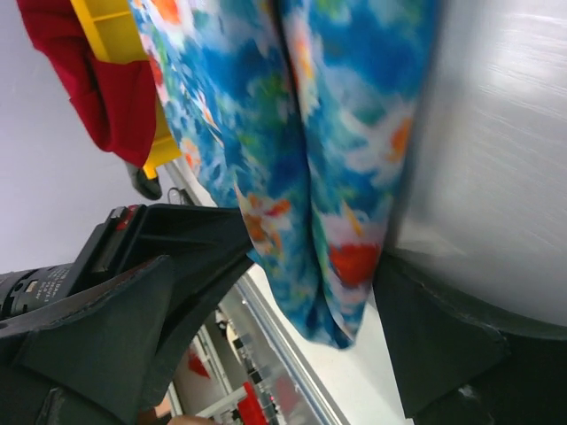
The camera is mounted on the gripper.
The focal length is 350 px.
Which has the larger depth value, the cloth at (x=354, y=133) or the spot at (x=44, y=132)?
the spot at (x=44, y=132)

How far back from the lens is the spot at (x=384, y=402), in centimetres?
20.0 centimetres

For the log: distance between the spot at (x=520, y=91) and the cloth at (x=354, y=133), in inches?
1.4 inches

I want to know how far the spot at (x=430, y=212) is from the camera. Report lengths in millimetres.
99 millimetres

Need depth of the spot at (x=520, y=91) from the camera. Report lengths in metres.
0.064 metres

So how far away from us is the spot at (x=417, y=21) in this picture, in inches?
2.7 inches

